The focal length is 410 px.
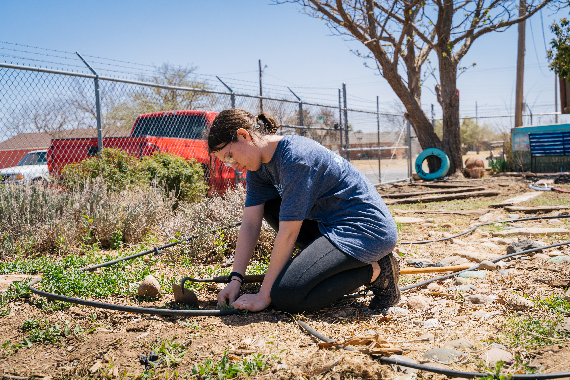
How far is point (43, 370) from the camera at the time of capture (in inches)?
67.0

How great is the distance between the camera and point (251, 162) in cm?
234

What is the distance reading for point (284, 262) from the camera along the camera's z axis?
2229 millimetres

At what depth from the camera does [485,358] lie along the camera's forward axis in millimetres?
1681

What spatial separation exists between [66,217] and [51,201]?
0.31 meters

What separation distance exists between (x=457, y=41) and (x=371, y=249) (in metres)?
10.3

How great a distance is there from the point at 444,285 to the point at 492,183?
25.9 ft

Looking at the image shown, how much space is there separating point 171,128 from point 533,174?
9.94 m

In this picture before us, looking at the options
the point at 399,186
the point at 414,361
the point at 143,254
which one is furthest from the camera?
the point at 399,186

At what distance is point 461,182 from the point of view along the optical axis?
1076 cm

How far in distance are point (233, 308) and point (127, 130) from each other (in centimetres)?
562

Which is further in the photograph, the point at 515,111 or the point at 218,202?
the point at 515,111

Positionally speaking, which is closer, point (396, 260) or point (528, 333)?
point (528, 333)

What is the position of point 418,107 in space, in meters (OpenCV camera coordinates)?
(3.87, -2.40, 11.76)

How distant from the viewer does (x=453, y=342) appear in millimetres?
1858

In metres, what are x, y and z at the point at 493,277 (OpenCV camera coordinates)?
(1.46, 0.61, 2.85)

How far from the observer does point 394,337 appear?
200 centimetres

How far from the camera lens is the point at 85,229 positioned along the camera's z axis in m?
3.94

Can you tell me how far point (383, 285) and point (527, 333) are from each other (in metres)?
0.75

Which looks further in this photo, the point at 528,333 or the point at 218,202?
the point at 218,202

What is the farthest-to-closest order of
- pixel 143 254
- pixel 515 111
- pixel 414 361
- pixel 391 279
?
pixel 515 111 > pixel 143 254 > pixel 391 279 > pixel 414 361

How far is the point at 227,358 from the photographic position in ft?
5.65

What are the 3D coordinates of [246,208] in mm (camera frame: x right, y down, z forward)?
(-258, 120, 2695)
